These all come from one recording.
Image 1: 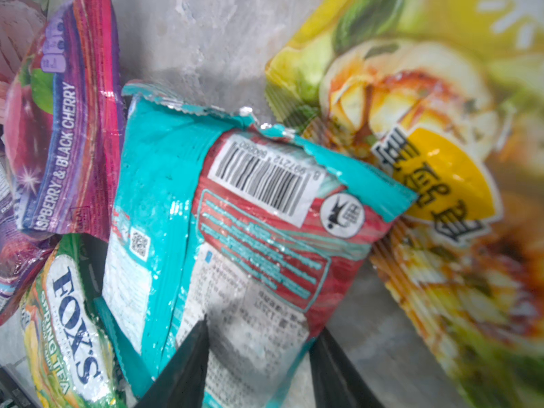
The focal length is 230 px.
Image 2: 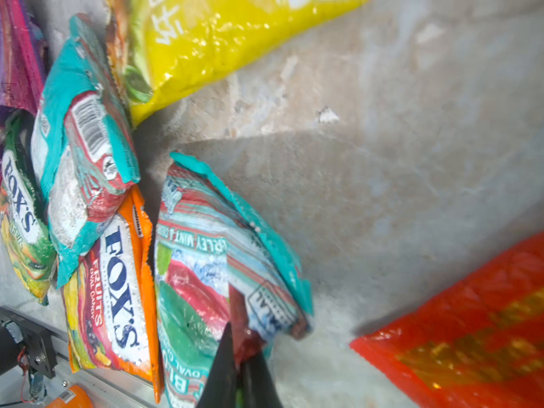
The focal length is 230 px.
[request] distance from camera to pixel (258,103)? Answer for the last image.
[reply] Approx. 0.122 metres
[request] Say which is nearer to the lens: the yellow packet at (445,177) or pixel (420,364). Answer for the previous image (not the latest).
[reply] The yellow packet at (445,177)
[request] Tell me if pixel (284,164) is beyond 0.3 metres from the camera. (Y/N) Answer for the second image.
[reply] N
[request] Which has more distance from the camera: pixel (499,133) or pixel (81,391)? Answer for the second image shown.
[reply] Pixel (81,391)
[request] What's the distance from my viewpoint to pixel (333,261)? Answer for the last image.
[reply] Approx. 0.124 metres
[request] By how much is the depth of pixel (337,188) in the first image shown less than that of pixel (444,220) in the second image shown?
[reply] 0.039 metres
